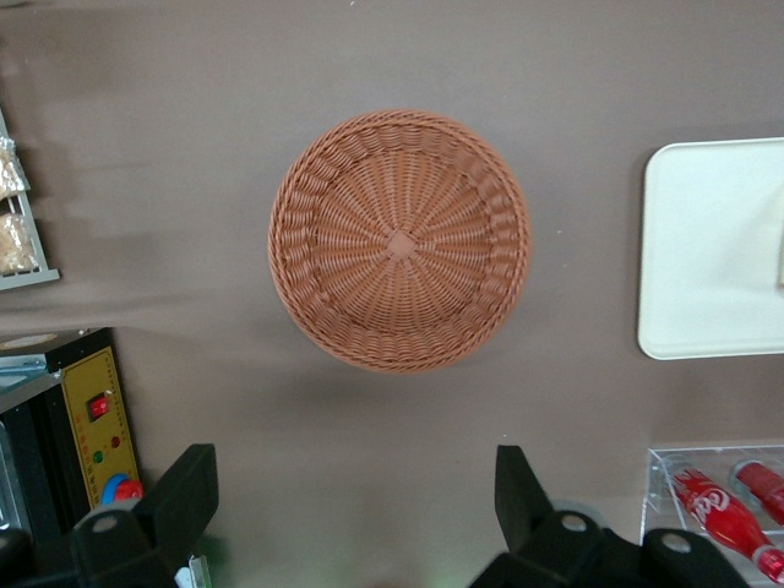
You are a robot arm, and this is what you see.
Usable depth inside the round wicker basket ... 4 cm
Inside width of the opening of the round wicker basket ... 27 cm
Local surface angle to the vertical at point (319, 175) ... 37°
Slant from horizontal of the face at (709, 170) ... 1°
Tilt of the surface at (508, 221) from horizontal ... 55°
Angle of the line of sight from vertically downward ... 10°
